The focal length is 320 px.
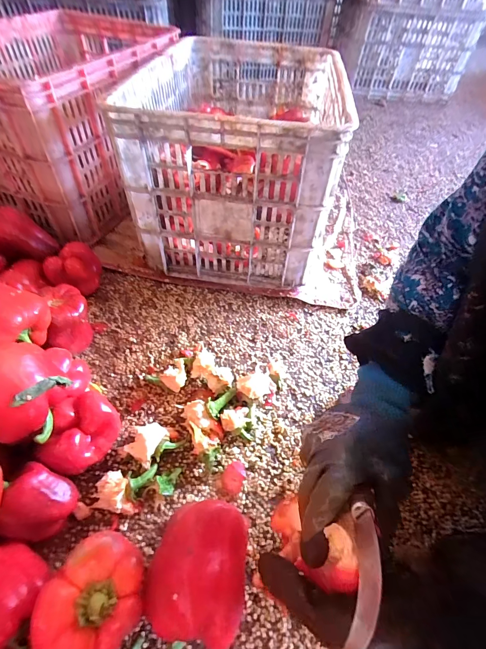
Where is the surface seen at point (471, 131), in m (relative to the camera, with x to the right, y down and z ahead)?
(0.922, -0.776, 1.287)

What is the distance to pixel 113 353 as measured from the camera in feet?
1.759

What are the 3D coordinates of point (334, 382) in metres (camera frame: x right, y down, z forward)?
(0.152, 0.096, 0.528)

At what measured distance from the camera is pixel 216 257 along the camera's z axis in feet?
1.929

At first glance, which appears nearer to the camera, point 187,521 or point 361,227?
point 187,521

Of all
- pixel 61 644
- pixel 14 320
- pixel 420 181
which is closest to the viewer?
pixel 61 644

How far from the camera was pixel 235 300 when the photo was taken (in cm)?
62.8

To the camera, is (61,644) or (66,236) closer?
(61,644)

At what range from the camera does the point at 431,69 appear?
135.4 centimetres

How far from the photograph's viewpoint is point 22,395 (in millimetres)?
327

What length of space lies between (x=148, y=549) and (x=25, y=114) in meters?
0.620

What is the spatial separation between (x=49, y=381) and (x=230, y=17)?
157.2 centimetres

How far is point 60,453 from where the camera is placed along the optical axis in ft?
1.243

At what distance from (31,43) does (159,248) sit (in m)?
0.702

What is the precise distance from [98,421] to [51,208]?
42.8cm

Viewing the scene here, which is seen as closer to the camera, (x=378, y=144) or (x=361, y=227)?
(x=361, y=227)

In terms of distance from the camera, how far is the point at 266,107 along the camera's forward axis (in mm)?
822

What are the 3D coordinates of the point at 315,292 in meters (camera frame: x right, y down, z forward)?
(0.144, -0.063, 0.638)

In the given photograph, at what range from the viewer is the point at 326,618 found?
0.219 metres

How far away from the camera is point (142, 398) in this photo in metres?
0.490

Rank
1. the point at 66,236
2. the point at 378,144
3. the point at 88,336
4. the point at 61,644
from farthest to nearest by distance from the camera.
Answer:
the point at 378,144 > the point at 66,236 > the point at 88,336 > the point at 61,644

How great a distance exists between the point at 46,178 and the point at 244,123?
377 mm
